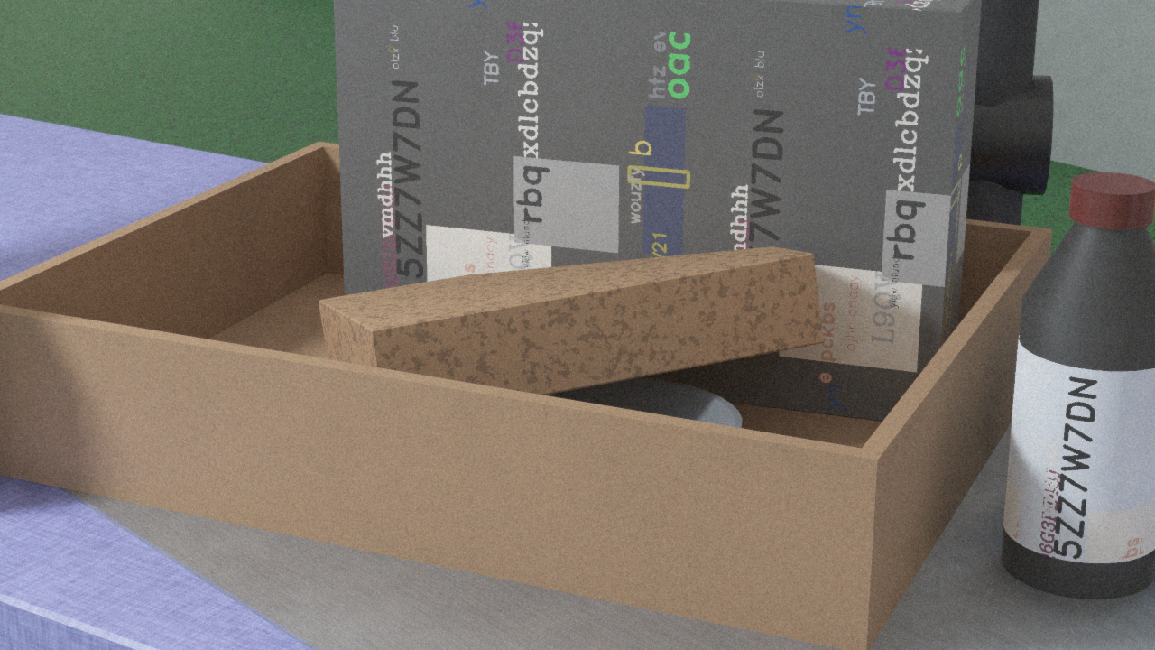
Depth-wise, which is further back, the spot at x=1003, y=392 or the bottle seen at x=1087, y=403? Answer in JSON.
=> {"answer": "spot at x=1003, y=392"}
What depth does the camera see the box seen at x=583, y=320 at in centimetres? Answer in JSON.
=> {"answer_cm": 83.0}
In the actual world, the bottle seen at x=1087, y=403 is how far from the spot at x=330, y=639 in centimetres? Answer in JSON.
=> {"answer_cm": 28.7}
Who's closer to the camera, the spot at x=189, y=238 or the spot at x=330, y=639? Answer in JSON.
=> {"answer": "spot at x=330, y=639"}
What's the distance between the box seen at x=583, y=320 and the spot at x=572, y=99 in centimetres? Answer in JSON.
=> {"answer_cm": 12.6}
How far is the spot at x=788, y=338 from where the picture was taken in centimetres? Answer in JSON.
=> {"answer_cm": 85.7}
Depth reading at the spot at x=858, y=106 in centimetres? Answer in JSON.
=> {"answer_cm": 86.5}
